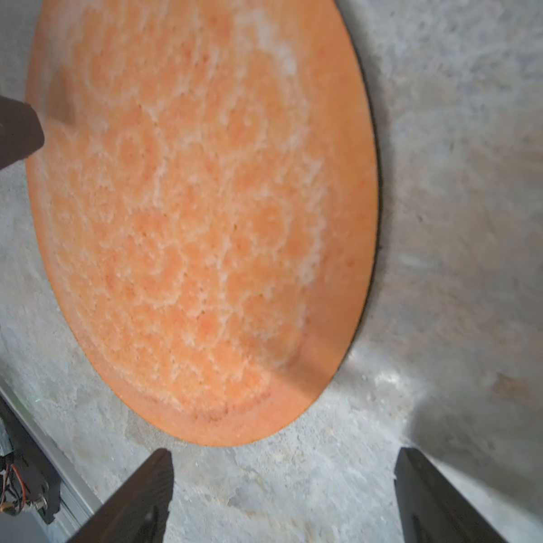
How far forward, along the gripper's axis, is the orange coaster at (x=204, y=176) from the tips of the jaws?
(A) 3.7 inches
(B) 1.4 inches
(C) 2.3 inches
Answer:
C
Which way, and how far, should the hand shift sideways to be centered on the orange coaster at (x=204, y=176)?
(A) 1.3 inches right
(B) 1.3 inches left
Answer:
B
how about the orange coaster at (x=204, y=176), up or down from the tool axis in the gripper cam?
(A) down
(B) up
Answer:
B
